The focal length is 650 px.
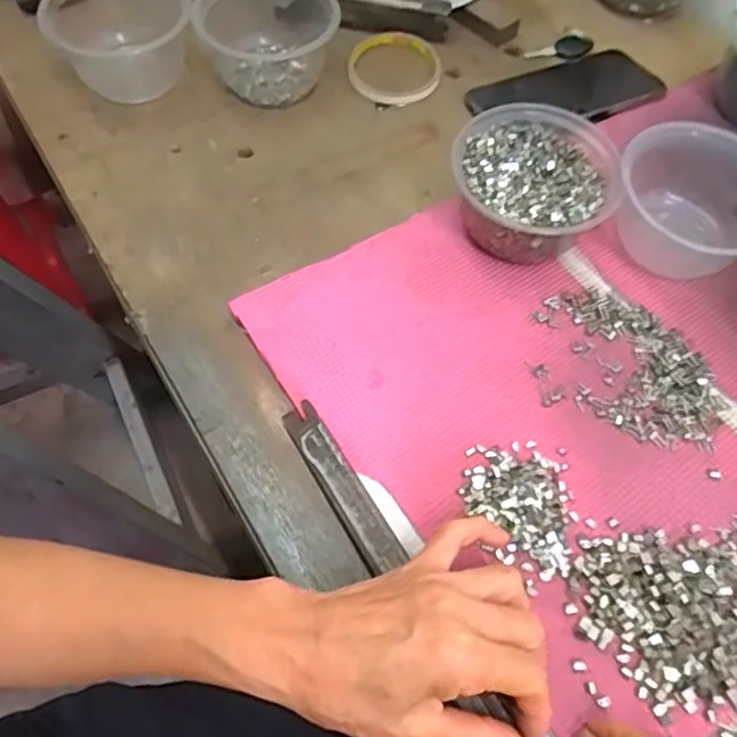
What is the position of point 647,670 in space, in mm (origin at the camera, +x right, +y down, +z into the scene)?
(145, 157, 340)

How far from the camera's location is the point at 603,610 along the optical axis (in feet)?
1.158

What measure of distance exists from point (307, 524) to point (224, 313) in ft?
0.525

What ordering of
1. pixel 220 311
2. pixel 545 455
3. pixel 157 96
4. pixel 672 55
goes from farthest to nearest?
pixel 672 55
pixel 157 96
pixel 220 311
pixel 545 455

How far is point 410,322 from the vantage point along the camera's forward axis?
442 millimetres

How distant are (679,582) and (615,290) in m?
0.203

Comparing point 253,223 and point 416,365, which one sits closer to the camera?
point 416,365

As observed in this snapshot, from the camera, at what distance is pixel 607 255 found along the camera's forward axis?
476 millimetres

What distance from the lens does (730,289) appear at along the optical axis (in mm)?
458

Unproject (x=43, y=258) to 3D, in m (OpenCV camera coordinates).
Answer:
(-0.575, -0.194, 1.156)

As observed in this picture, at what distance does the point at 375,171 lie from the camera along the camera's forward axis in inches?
20.87

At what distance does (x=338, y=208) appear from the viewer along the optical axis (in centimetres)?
49.8

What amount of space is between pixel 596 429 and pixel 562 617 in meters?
0.118

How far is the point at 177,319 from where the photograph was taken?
1.478 feet

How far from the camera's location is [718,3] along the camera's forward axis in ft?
2.021

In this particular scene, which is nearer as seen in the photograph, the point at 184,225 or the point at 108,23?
the point at 184,225

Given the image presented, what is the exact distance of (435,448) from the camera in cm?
39.9

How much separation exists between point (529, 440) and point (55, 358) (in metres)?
0.823

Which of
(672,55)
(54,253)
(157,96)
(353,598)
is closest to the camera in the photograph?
(353,598)

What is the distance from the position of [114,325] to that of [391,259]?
87.1 cm

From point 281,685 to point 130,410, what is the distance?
2.601ft

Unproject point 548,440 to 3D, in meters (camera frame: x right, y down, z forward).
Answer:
(0.112, 0.045, 0.404)
